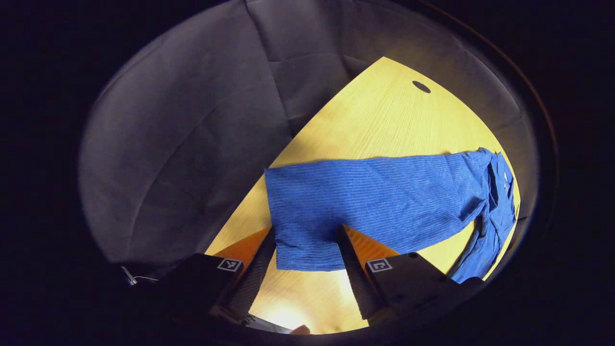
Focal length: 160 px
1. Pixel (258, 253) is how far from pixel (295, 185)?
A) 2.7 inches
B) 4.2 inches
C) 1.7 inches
B
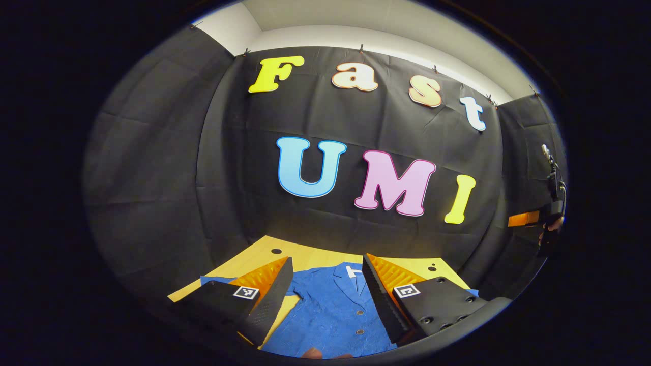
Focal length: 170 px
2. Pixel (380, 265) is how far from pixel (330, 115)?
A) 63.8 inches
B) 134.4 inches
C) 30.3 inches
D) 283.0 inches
C
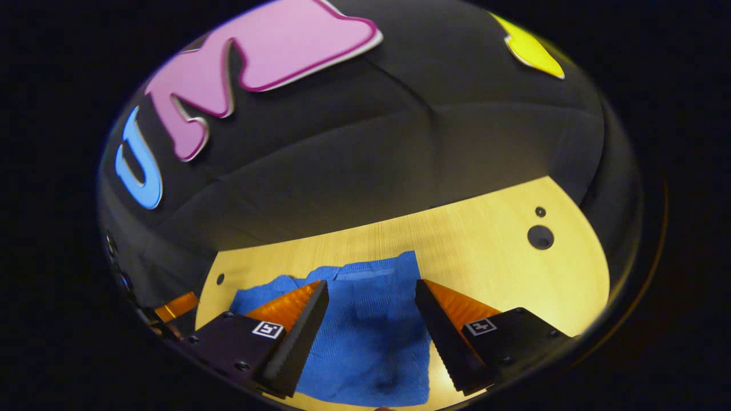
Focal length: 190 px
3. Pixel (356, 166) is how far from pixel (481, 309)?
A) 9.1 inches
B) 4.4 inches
A
